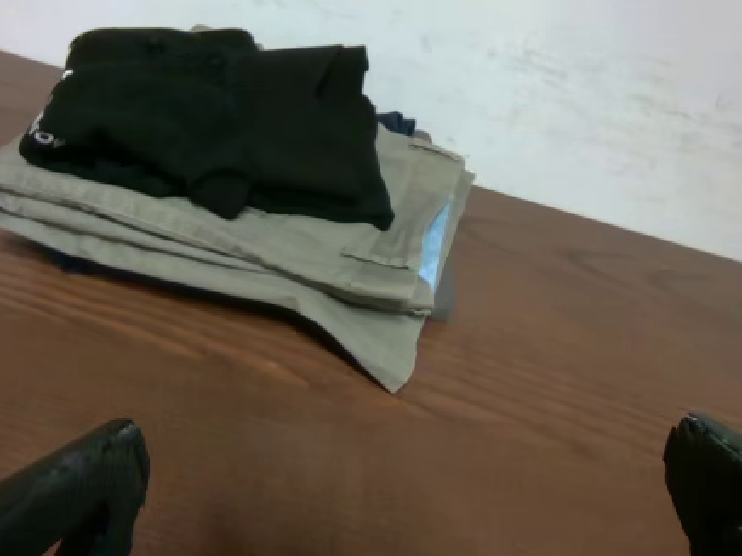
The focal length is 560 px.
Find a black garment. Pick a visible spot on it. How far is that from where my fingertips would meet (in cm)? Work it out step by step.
Where the fingertips would meet: at (404, 446), depth ≈ 9.5 cm
Black garment: at (191, 114), depth ≈ 33.0 cm
Ahead = object depth - fingertip depth = 33.0 - 9.5 = 23.5 cm
Right of the fingertips ≈ -13.0 cm
Down from the fingertips ≈ -11.5 cm
Straight-line distance = √(ahead² + right² + down²) = √(23.5² + (-13.0)² + (-11.5)²) = 29.2 cm
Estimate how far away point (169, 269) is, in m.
0.313
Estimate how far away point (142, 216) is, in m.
0.305
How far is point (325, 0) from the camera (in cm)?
51.9
